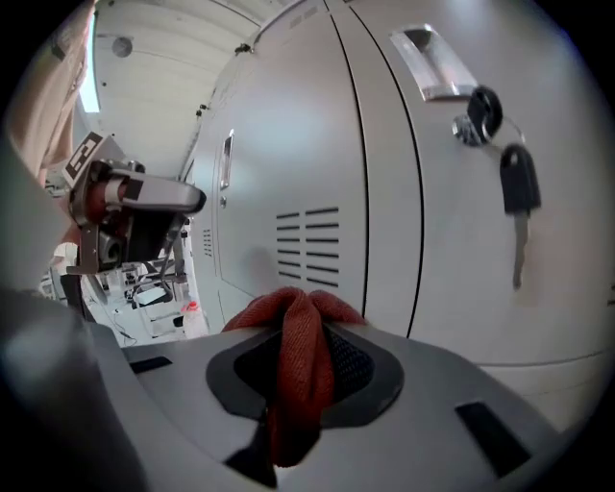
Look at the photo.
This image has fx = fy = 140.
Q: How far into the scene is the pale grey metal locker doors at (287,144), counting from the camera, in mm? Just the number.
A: 124
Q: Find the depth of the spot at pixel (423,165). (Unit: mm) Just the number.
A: 64
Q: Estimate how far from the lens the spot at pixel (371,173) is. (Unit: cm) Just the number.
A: 8.3
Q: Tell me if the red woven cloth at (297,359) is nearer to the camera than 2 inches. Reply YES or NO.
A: NO.
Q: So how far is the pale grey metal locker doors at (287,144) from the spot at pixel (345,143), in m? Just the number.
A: 0.063
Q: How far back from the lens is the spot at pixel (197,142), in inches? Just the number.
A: 15.6
